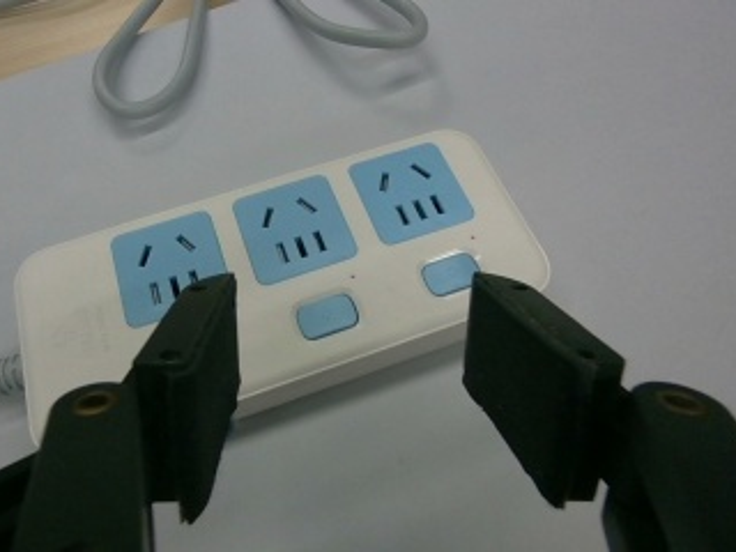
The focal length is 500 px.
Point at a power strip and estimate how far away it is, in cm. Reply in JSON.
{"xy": [355, 240], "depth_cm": 16.5}
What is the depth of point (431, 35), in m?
0.248
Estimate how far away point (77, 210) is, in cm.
20.8
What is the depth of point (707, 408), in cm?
6.7
